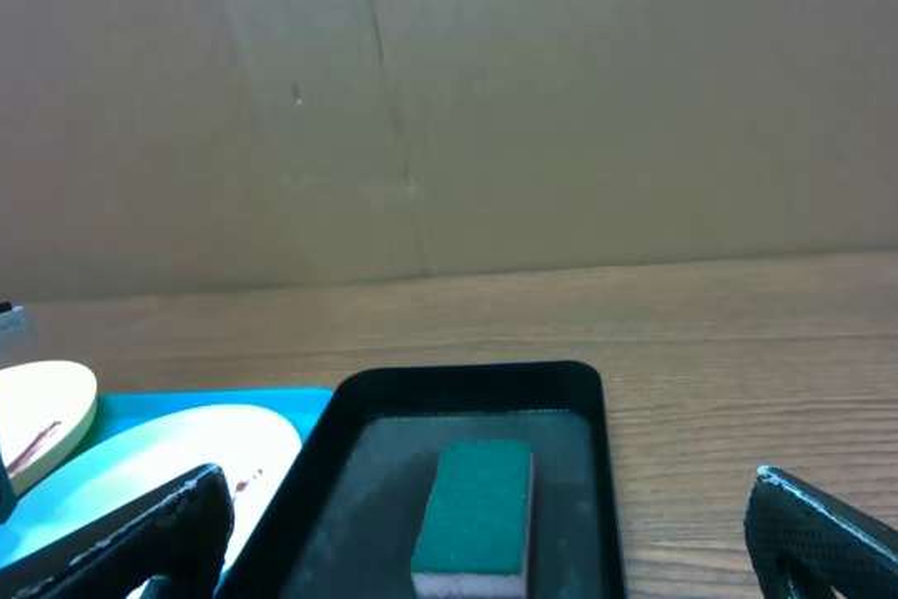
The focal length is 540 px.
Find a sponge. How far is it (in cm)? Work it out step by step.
Position in the image: (469, 551)
Edge pixels: (424, 517), (530, 523)
Apparent size = sqrt((530 - 424)^2 + (523 - 517)^2) = 106 px
Real size: about 5.6 cm
Depth = focal length * real size / apparent size = 540 * 5.6 / 106 = 28.5 cm
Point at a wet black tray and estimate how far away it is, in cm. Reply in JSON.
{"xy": [330, 546], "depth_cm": 31.3}
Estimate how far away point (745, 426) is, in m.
0.361
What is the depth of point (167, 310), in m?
0.669
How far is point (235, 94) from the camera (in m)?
0.569
